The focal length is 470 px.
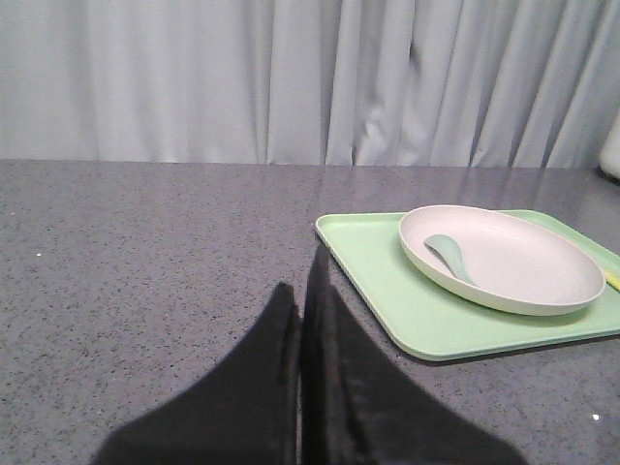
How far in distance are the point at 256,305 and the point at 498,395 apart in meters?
0.218

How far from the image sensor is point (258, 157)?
81.6 centimetres

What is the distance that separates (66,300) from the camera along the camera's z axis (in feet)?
1.373

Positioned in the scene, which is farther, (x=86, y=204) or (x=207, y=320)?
(x=86, y=204)

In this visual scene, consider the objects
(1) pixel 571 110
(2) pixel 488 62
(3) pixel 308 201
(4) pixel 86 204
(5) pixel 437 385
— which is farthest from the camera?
(1) pixel 571 110

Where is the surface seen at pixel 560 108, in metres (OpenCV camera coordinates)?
(0.504, -0.206, 0.967)

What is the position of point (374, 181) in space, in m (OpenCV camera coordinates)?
(0.108, -0.050, 0.805)

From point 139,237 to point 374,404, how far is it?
1.668ft

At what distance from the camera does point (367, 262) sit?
0.541m

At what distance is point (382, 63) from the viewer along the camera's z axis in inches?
32.06

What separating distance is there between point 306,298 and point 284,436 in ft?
0.212

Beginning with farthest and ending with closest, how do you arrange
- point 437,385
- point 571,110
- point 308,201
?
point 571,110 → point 308,201 → point 437,385

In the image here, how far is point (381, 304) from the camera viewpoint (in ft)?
1.524

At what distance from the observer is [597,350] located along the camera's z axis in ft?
1.472

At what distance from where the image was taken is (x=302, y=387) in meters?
0.108

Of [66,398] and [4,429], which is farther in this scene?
[66,398]

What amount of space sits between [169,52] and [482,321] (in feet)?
1.834

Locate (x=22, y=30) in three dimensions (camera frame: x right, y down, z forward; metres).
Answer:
(-0.381, -0.239, 0.633)

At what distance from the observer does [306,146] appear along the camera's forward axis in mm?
828

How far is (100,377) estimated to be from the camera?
1.131ft

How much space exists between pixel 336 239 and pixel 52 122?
45.1 centimetres

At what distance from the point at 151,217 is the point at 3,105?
0.945 feet

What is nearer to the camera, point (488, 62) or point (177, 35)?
point (177, 35)
